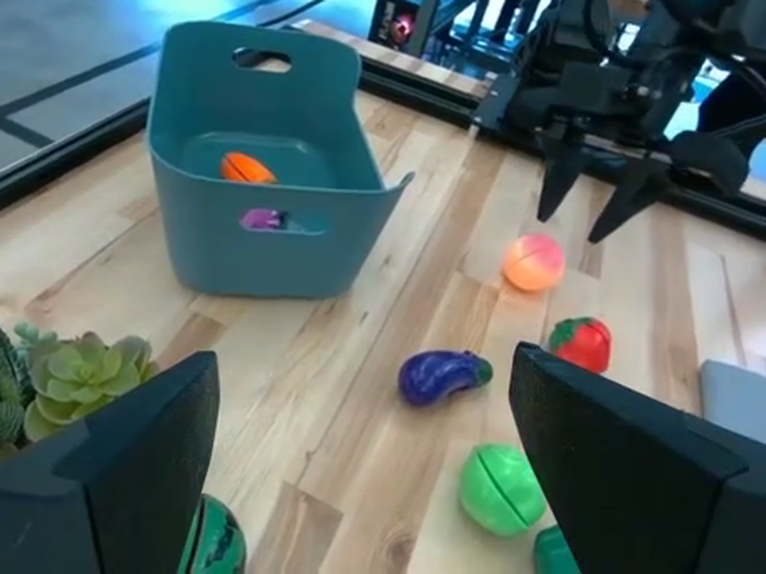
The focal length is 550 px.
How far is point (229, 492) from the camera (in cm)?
31.8
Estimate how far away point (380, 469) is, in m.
0.35
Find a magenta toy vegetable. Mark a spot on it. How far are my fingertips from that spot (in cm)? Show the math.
Where the fingertips would meet: at (361, 372), depth ≈ 11.0 cm
Magenta toy vegetable: at (437, 373), depth ≈ 37.4 cm
Forward = object depth - fingertip depth = 37.4 - 11.0 = 26.4 cm
Right of the fingertips ≈ 7.7 cm
Down from the fingertips ≈ 4.7 cm
Total distance = sqrt(forward^2 + right^2 + down^2) = sqrt(26.4^2 + 7.7^2 + 4.7^2) = 27.9 cm
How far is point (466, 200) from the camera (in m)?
0.60
